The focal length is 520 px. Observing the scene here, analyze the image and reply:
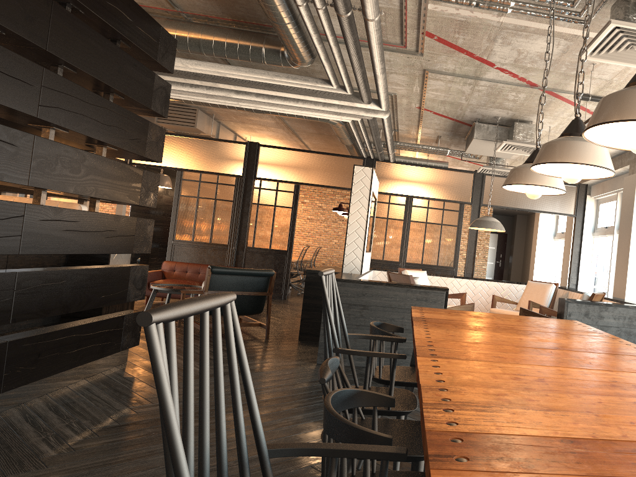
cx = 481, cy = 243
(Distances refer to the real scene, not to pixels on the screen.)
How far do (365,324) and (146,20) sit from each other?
9.98 ft

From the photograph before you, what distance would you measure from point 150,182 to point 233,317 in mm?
3953

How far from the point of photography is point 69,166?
322 cm

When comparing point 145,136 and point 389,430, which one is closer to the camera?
point 389,430

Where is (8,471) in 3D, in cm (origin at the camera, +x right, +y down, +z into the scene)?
(-209, 101, 228)

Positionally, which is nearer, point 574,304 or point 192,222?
point 574,304

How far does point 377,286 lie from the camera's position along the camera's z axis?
500cm

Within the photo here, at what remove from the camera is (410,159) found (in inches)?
391

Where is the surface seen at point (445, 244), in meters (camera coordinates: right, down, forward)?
(-0.74, 0.01, 10.36)

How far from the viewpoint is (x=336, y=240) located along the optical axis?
44.8 ft

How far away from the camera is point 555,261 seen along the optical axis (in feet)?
43.1

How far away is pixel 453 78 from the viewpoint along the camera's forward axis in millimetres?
5700

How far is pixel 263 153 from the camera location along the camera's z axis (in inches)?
349

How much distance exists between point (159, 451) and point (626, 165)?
23.9 feet

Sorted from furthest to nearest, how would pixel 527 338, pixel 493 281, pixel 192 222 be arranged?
pixel 192 222 → pixel 493 281 → pixel 527 338

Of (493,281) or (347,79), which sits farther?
(493,281)

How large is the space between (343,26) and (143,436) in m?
2.87

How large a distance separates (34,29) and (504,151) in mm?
5332

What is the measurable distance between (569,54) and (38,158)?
3994 millimetres

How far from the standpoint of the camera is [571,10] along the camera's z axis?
356 cm

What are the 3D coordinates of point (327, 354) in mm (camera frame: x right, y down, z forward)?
(-668, 478, 2235)

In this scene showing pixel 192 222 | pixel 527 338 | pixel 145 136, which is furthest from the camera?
pixel 192 222

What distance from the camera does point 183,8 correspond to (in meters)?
4.60
